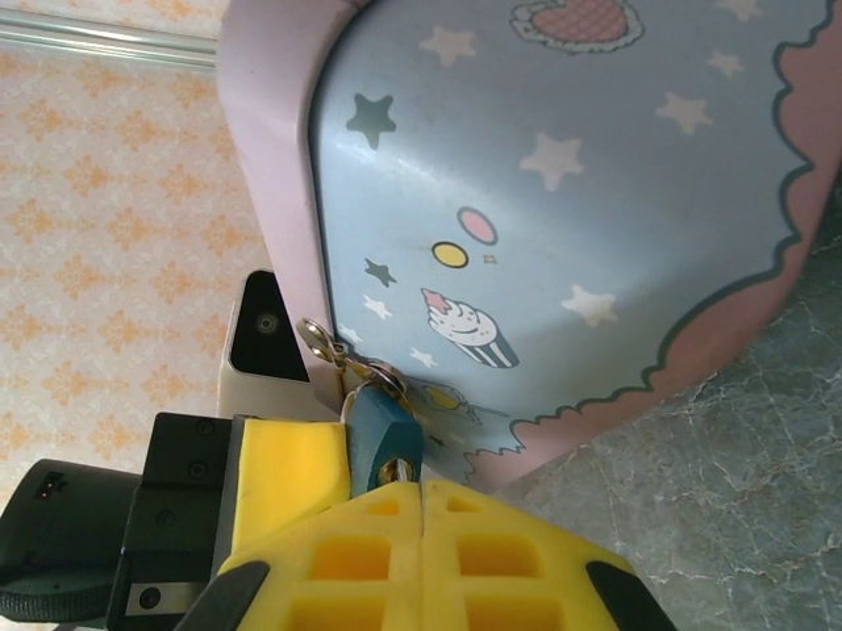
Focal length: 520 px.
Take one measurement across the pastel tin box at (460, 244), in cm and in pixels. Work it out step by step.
Actual span ≈ 8.6 cm
Edges: (267, 244), (808, 244)
Span in pixels = 808 - 267 = 541 px
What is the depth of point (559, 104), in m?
0.062
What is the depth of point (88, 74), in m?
0.714
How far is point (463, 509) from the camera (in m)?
0.081
